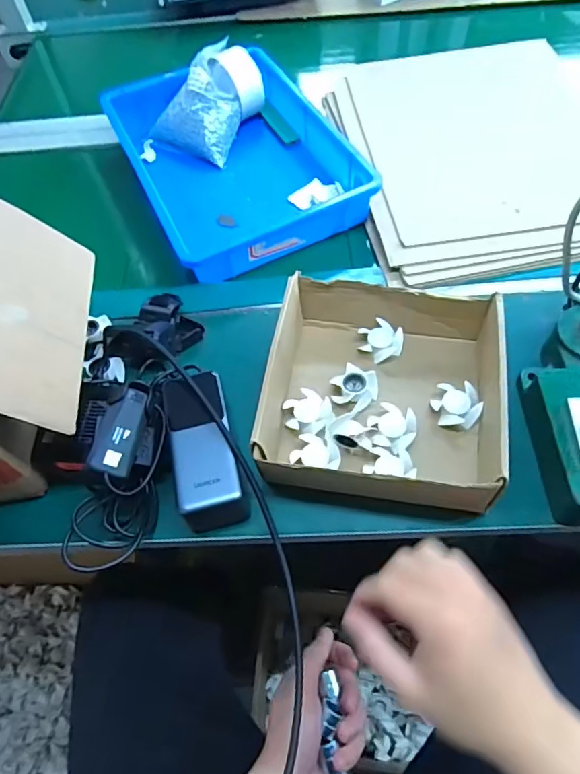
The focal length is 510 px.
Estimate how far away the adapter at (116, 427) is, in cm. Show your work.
Edges: (133, 388), (104, 474)
Real size ≈ 7.3 cm
Size in the image = √((133 − 104)² + (474 − 388)²) = 91 px
Distance from the camera = focal length × real size / size in the image = 510 × 7.3 / 91 = 40.9 cm
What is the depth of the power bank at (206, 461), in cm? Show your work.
Edges: (177, 378), (214, 530)
Real size ≈ 13.8 cm
Size in the image = √((214 − 177)² + (530 − 378)²) = 156 px
Distance from the camera = focal length × real size / size in the image = 510 × 13.8 / 156 = 45.1 cm
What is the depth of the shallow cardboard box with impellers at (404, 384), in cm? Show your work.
Edges: (258, 399), (507, 399)
Real size ≈ 22.5 cm
Size in the image = 507 − 258 = 249 px
Distance from the camera = focal length × real size / size in the image = 510 × 22.5 / 249 = 46.1 cm
